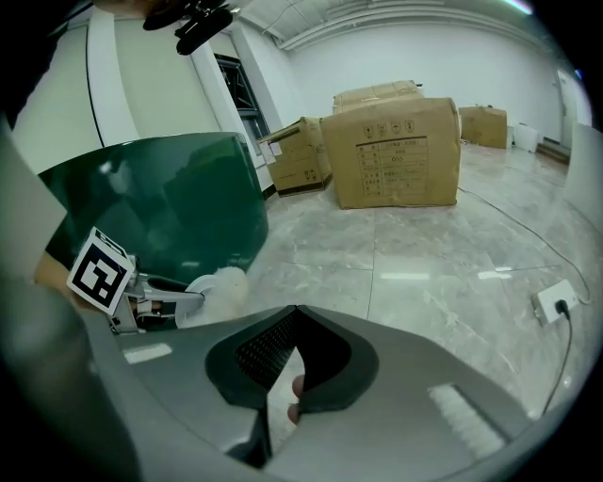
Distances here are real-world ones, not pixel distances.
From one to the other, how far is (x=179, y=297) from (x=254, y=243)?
47.8 centimetres

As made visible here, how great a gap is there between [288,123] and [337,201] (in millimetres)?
1723

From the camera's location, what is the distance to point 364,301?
33.0 centimetres

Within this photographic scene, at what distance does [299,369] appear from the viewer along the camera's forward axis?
0.252 metres

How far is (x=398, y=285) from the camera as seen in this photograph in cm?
32.4

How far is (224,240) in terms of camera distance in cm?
47.0

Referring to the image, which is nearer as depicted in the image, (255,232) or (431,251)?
(431,251)

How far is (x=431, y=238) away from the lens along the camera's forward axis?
383 millimetres

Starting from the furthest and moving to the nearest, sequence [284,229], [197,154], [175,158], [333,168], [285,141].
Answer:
1. [285,141]
2. [284,229]
3. [333,168]
4. [197,154]
5. [175,158]

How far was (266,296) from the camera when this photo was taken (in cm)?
45.2

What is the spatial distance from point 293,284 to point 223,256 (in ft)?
0.848

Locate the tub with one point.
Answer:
[170, 202]

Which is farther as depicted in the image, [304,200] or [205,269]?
[304,200]

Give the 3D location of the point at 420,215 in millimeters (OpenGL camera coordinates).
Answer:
(510, 110, -488)

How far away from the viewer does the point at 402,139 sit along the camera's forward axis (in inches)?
15.53

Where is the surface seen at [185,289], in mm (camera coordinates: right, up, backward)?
(-203, -86, -213)

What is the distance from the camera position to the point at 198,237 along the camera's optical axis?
0.370 meters

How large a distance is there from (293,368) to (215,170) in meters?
0.595
